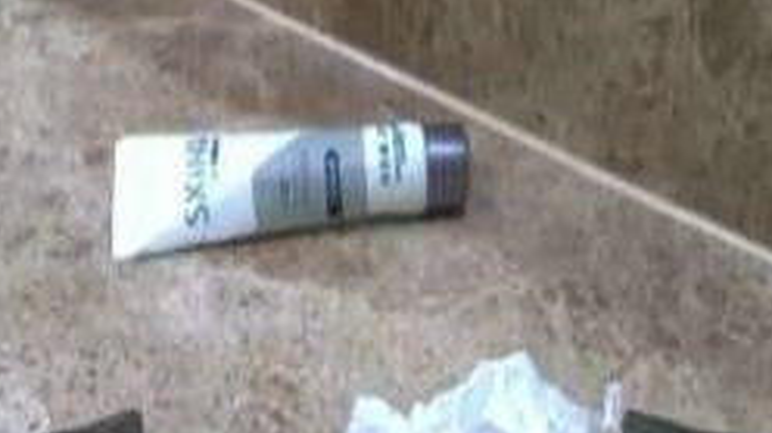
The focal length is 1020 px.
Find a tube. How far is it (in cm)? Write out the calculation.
Pixel: (188, 185)
Opposite edges: (112, 200), (467, 150)
Apparent span = sqrt((467 - 112)^2 + (200 - 150)^2) = 359 px
Actual span ≈ 11.5 cm
Depth = focal length * actual span / apparent span = 1020 * 11.5 / 359 = 32.7 cm
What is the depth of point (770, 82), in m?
0.293
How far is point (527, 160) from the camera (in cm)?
34.8
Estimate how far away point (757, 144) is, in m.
0.302
